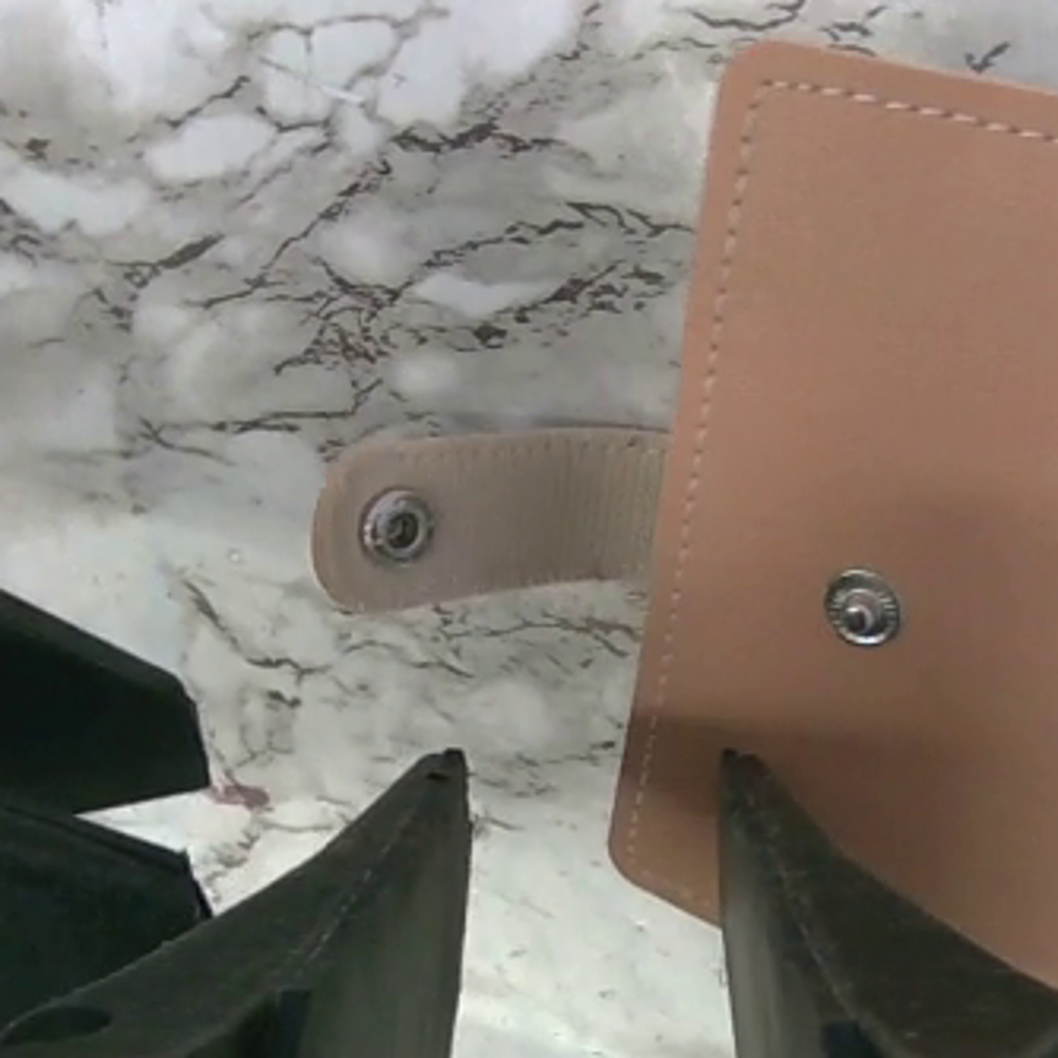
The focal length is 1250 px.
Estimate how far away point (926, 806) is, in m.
0.136
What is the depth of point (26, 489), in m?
0.223
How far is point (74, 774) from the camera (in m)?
0.156
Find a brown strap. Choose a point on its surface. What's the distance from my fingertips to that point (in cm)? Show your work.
Where the fingertips would meet: pixel (591, 786), depth ≈ 14.9 cm
Brown strap: pixel (451, 517), depth ≈ 15.7 cm
Forward = object depth - fingertip depth = 15.7 - 14.9 = 0.8 cm
Right of the fingertips ≈ -1.8 cm
Down from the fingertips ≈ -3.3 cm
Distance = √(forward² + right² + down²) = √(0.8² + (-1.8)² + (-3.3)²) = 3.8 cm
